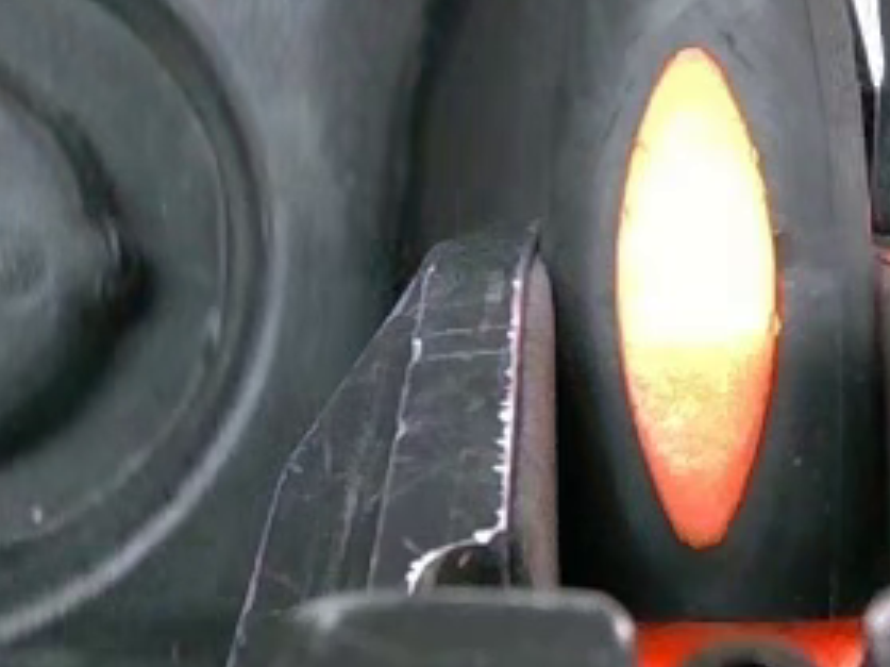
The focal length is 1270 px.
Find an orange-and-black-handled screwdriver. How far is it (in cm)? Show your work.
Location: (706, 215)
Edge pixels: (568, 57), (851, 42)
Span in pixels = √((851 - 568)² + (57 - 42)²) = 283 px
Real span ≈ 1.9 cm
Depth = focal length · real span / span in pixels = 1270 · 1.9 / 283 = 8.5 cm
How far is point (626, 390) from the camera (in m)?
0.079
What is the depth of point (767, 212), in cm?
8.1
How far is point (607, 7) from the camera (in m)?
0.086
